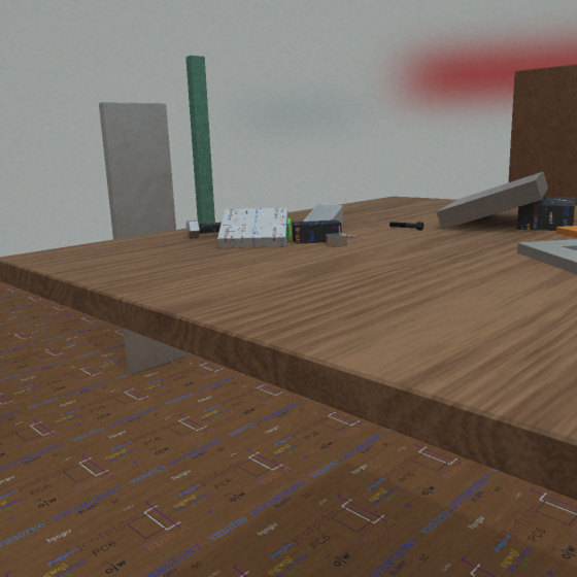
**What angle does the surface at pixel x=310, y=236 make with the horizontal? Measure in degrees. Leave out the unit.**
90

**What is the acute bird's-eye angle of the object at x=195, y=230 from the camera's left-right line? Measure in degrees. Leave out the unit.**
21

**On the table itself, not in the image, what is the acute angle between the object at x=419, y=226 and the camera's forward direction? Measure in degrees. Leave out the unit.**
56

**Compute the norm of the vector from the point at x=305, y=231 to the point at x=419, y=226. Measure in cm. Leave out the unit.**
18

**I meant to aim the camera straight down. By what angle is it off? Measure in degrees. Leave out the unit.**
76

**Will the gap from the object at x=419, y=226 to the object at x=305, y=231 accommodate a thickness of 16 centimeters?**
no

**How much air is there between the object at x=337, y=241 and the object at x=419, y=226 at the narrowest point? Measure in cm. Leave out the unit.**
14

